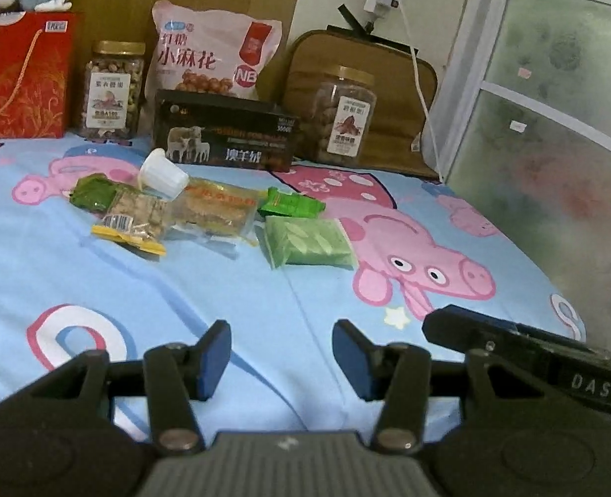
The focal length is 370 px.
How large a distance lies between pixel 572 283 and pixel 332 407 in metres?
0.571

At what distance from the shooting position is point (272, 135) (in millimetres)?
495

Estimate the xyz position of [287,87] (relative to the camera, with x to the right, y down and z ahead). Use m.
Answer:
(-0.033, -0.312, 0.672)

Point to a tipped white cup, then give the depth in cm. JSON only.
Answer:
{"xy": [162, 175], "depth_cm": 35.4}

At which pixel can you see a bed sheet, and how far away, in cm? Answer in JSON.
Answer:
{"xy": [6, 279], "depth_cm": 20.7}

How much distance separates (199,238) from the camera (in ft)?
1.068

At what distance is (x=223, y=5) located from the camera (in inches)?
21.50

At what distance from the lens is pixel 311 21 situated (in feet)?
2.046

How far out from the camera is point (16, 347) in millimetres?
169

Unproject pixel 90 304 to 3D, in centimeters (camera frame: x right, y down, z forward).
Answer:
(-14.8, 4.0, 22.3)

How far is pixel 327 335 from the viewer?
0.273 meters

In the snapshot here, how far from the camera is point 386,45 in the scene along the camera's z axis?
702 mm

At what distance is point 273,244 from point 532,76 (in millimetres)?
657

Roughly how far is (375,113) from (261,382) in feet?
2.267

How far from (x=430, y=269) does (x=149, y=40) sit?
0.576 m

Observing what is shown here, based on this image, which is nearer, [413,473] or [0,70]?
[413,473]

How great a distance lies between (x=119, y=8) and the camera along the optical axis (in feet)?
1.563

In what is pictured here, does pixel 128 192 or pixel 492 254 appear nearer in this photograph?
pixel 128 192

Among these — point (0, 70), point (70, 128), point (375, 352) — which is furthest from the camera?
point (70, 128)
